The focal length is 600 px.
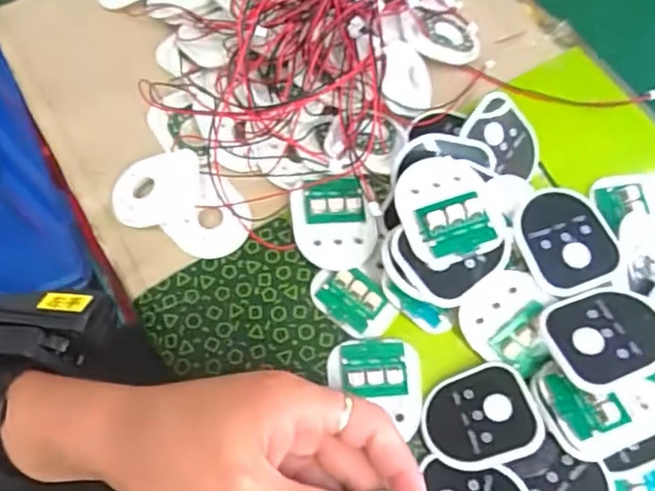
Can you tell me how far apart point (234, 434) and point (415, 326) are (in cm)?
12.4

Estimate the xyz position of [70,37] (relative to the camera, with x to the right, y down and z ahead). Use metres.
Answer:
(-0.185, -0.150, 0.426)

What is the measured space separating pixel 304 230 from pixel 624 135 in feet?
0.750

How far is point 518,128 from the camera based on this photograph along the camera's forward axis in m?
0.358

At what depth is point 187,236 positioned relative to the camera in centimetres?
35.8

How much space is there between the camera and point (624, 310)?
0.297m

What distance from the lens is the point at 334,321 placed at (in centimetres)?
34.0

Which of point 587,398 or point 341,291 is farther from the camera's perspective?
point 341,291

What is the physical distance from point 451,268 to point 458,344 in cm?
5.4

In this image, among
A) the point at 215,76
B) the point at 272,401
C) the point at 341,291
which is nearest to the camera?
the point at 272,401

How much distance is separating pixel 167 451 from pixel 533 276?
0.197 m

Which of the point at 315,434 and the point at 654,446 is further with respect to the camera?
the point at 654,446

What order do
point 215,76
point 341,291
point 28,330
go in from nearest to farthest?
point 28,330, point 341,291, point 215,76

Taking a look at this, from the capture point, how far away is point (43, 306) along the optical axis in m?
0.304

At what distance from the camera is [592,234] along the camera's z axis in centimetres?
31.5

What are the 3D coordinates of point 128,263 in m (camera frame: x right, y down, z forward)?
(-0.119, 0.011, 0.357)

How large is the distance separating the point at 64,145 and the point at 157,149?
0.209 feet

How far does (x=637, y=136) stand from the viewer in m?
0.395

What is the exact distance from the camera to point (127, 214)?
14.35 inches

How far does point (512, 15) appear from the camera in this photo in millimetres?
415

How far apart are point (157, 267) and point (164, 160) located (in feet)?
0.228

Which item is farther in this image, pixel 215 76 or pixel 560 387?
pixel 215 76

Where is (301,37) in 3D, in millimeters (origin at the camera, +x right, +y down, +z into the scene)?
(-15, -117, 331)
